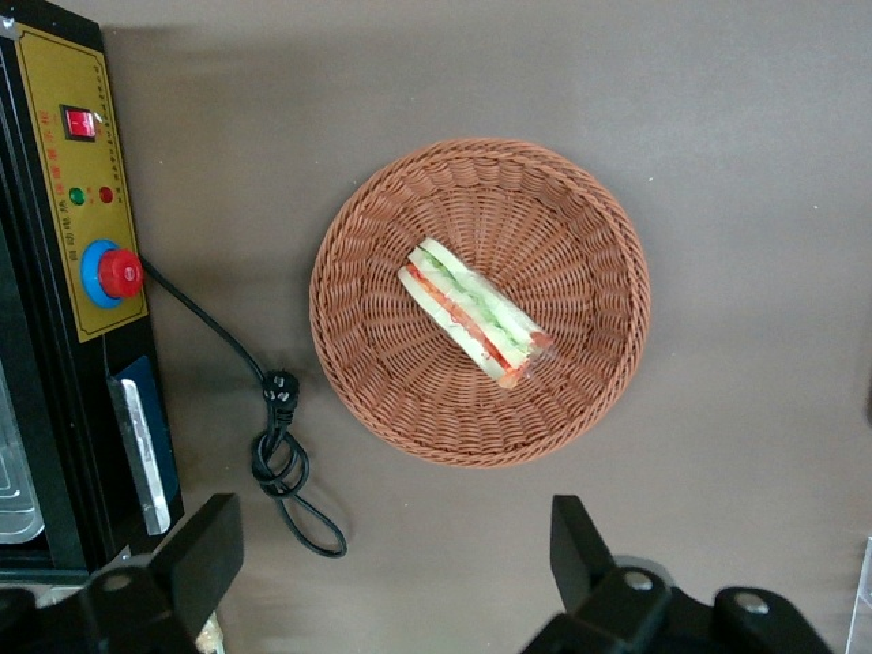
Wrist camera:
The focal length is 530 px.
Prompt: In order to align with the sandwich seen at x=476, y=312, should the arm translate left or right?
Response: right

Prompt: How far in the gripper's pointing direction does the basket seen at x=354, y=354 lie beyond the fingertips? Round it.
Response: roughly 34 centimeters

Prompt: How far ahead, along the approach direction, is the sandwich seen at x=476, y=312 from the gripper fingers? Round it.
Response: roughly 26 centimeters

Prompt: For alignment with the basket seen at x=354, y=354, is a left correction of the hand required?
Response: yes

